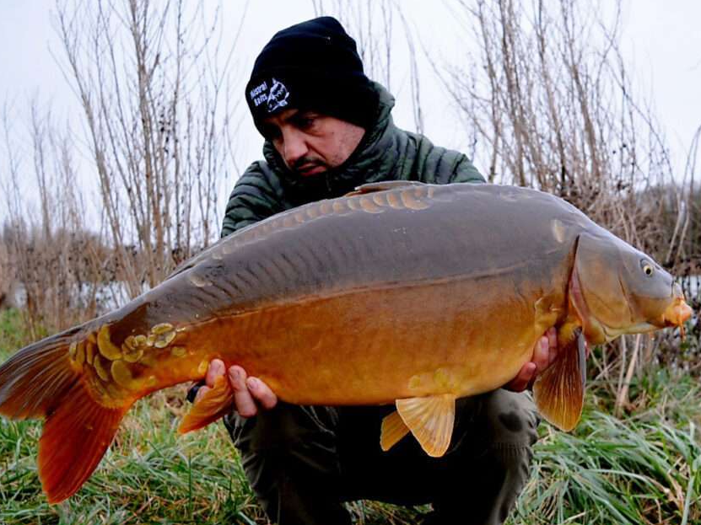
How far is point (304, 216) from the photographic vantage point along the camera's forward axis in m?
1.66

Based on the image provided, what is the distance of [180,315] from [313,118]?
0.97m

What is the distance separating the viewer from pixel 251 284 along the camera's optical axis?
1593 millimetres

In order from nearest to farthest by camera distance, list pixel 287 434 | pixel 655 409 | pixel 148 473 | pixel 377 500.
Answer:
pixel 287 434
pixel 377 500
pixel 148 473
pixel 655 409

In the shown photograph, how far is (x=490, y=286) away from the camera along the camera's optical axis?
1585 millimetres

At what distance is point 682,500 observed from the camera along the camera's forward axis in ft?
8.49

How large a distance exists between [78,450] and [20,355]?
24cm

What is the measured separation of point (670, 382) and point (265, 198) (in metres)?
2.80

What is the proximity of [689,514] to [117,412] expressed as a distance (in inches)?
80.2

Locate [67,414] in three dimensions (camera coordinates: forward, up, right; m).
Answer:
(1.57, -0.32, -0.60)

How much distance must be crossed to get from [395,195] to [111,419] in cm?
79

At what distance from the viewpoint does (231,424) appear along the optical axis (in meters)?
2.11

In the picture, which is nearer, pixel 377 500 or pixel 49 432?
pixel 49 432

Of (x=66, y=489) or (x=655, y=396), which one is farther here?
(x=655, y=396)

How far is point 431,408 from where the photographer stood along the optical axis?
1.58 meters

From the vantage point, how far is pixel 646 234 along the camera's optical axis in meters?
4.37

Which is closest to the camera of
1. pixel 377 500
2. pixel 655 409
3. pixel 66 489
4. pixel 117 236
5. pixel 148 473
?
pixel 66 489

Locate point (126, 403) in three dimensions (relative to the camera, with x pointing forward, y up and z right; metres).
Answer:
(1.58, -0.30, -0.48)

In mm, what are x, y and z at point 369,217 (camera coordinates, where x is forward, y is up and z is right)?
(1628, 98, 43)

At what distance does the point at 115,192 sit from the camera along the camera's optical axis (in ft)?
15.9

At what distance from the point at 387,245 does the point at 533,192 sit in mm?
394

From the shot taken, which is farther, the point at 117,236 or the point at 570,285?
the point at 117,236

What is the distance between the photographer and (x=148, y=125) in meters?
4.74
